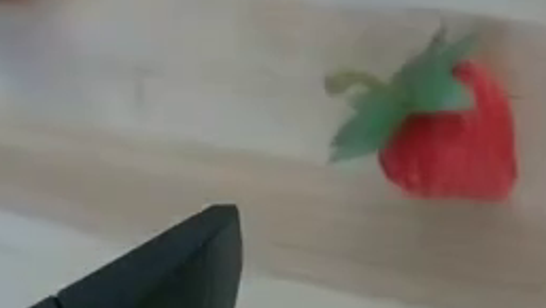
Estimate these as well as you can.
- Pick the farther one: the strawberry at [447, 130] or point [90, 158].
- Point [90, 158]
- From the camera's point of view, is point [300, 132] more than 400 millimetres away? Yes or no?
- No
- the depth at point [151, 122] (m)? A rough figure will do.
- 0.20 metres
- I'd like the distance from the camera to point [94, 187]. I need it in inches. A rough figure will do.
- 8 inches
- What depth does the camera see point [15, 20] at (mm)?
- 217 millimetres
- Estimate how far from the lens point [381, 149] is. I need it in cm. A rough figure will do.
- 15 centimetres
